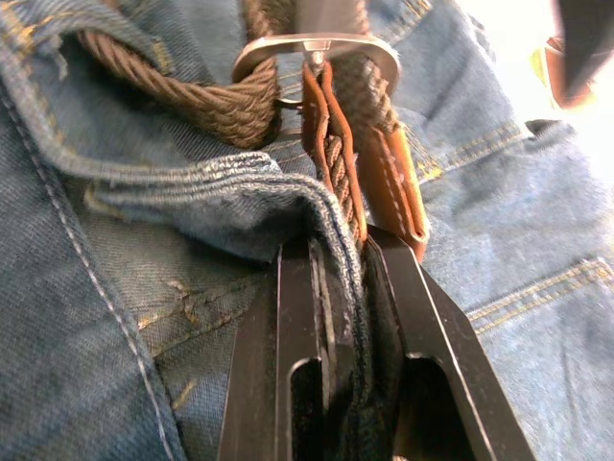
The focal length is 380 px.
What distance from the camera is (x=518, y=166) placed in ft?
0.677

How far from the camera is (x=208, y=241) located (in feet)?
0.309

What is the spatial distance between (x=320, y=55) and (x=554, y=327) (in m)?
0.174

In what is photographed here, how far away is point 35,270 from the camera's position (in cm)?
8.2

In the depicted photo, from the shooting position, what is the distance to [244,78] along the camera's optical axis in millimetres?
103

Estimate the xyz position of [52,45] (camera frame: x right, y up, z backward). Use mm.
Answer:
(-59, 42, -85)

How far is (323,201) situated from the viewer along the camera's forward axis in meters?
0.074

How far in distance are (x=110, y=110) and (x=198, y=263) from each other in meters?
0.049

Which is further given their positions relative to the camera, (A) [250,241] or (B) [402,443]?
(A) [250,241]

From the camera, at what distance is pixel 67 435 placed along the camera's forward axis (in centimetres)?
7.3

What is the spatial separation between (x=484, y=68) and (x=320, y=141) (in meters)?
0.182

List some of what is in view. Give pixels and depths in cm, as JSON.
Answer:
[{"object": "silver buckle", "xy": [317, 50], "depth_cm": 9.4}, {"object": "braided belt", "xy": [193, 91], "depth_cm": 9.1}]

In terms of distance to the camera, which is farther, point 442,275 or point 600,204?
point 600,204

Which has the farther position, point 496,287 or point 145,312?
point 496,287

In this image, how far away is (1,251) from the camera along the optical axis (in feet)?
0.261

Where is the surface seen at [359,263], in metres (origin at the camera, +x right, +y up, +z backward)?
(0.010, -0.007, -0.074)

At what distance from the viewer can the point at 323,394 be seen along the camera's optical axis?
0.058 m
